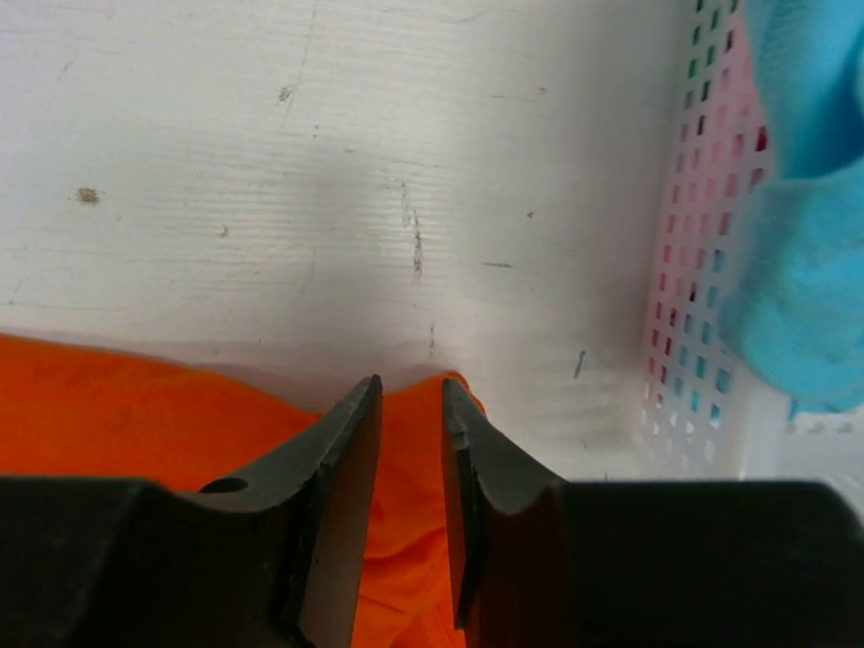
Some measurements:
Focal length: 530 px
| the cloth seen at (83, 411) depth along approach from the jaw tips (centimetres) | 1.0 |
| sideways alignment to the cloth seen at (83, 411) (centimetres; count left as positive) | +11.4 |
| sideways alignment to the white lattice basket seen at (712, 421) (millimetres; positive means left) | -85 |
